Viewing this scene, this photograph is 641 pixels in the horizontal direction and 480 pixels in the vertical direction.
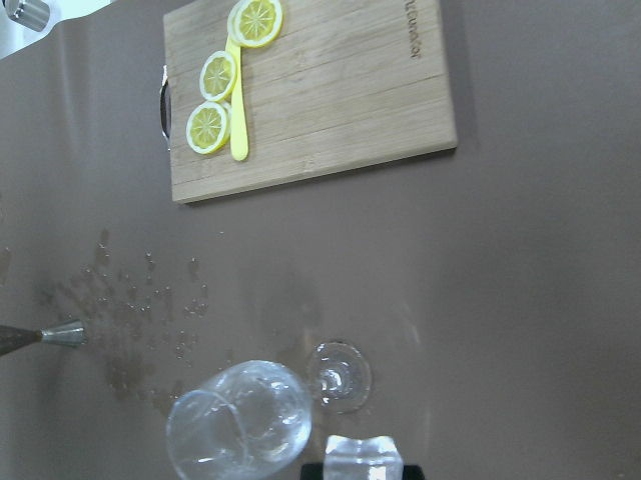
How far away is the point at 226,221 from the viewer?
530 millimetres

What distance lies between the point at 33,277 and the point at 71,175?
0.545ft

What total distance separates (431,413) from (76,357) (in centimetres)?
48.6

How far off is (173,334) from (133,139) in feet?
0.856

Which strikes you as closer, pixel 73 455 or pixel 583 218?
pixel 583 218

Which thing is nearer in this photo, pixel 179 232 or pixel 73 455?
pixel 179 232

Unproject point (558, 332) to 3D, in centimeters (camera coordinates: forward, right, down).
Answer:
(37.1, 19.0, 7.6)

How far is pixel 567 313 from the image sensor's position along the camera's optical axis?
0.369 metres

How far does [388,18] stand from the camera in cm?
43.9

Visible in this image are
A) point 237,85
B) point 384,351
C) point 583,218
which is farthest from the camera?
point 237,85

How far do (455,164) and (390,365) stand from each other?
0.195 meters

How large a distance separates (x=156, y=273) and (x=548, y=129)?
45.7cm

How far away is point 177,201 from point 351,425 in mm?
316

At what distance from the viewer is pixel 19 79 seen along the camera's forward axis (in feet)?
2.418

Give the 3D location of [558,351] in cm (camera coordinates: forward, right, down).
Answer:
(37.0, 18.9, 9.1)

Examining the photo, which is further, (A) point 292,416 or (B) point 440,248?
(B) point 440,248

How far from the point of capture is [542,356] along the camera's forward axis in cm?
37.5

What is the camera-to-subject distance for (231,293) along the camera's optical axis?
521 mm

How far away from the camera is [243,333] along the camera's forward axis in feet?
1.671

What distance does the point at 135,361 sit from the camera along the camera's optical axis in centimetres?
58.1

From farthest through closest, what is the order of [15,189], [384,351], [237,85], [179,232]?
[15,189]
[179,232]
[237,85]
[384,351]

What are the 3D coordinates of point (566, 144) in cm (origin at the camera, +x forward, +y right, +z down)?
(37.8, 20.0, -7.7)

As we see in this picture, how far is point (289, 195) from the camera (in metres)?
0.494
